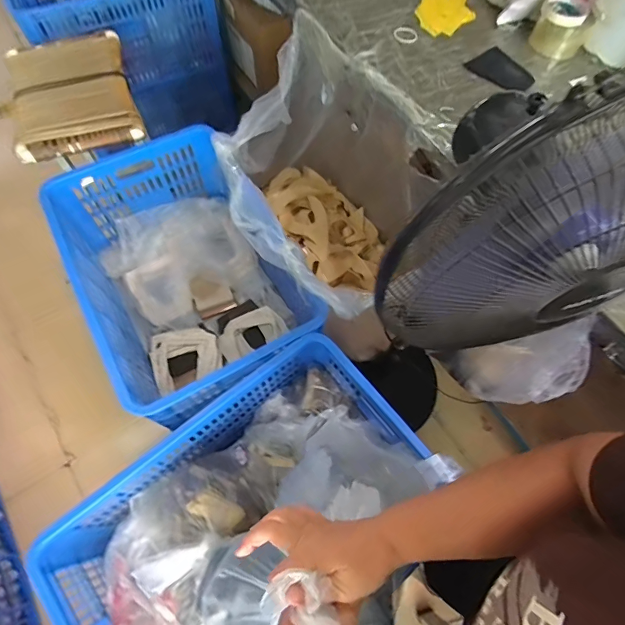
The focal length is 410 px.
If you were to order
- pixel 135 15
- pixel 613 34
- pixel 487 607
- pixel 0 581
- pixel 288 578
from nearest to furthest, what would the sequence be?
1. pixel 487 607
2. pixel 288 578
3. pixel 613 34
4. pixel 0 581
5. pixel 135 15

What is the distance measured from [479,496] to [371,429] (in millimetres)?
433

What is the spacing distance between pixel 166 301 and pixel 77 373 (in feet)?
1.756

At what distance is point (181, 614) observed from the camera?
64.0cm

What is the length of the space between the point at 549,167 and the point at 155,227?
101.1 cm

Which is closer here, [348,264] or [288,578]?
[288,578]

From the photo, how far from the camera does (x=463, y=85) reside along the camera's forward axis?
806 mm

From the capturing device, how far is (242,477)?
786 millimetres

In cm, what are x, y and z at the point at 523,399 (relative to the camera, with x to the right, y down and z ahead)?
(41.8, 17.2, 81.3)

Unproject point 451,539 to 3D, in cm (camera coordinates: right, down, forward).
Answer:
(12.8, 20.8, 37.6)

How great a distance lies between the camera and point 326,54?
2.894 feet

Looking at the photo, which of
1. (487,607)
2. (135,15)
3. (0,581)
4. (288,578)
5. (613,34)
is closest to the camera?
(487,607)

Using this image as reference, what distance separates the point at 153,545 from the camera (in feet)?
2.402

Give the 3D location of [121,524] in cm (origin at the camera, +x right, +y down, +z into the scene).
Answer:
(-36.4, 40.3, 78.7)

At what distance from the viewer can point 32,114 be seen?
1025 mm

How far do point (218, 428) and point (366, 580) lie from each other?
0.522 m

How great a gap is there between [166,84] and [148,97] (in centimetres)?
8.2

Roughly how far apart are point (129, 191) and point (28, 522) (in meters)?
1.022

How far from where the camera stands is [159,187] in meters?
1.061

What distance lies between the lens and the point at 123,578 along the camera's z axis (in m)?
0.697

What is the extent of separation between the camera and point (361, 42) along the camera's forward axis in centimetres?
85.6

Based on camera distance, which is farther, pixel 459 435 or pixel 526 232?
pixel 459 435
